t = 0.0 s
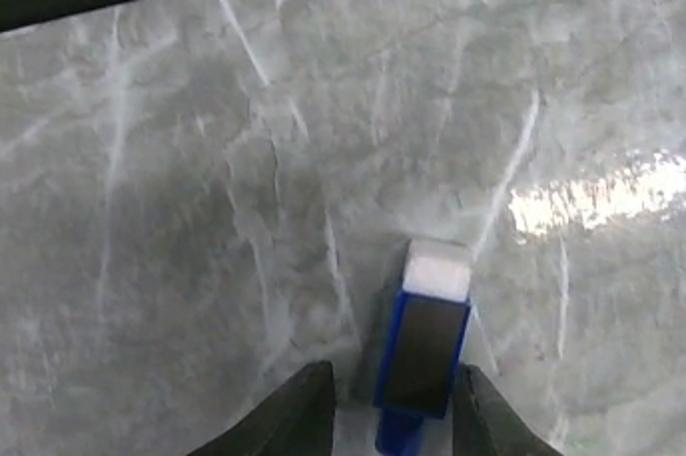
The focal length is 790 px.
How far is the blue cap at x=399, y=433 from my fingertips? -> 1.1 centimeters
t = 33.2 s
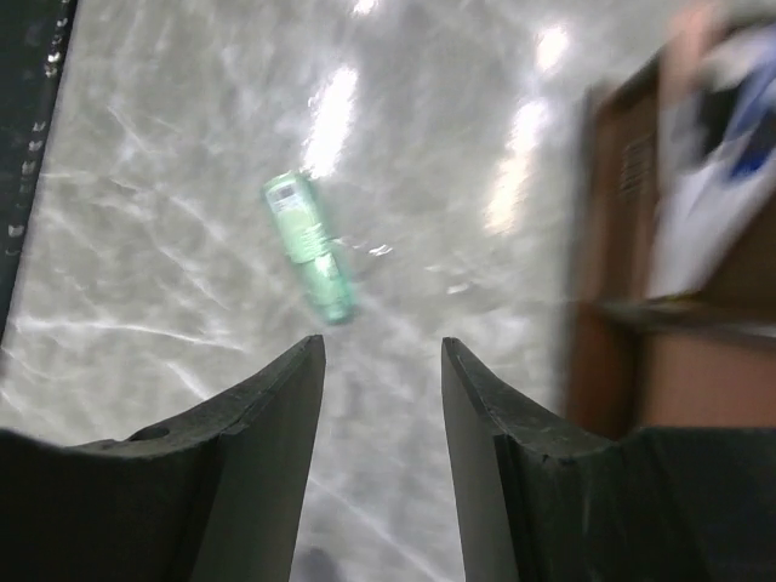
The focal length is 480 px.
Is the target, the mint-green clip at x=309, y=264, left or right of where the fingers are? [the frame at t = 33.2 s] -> left
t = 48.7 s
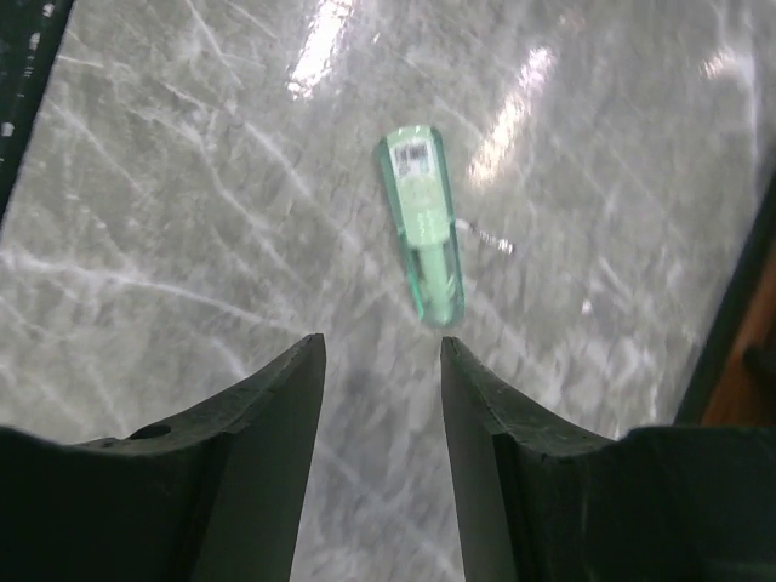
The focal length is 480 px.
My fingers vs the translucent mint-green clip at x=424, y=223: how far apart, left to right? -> 1.6 centimeters right
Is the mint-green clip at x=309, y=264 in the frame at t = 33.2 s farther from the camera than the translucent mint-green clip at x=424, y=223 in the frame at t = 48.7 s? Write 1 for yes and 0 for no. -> 1
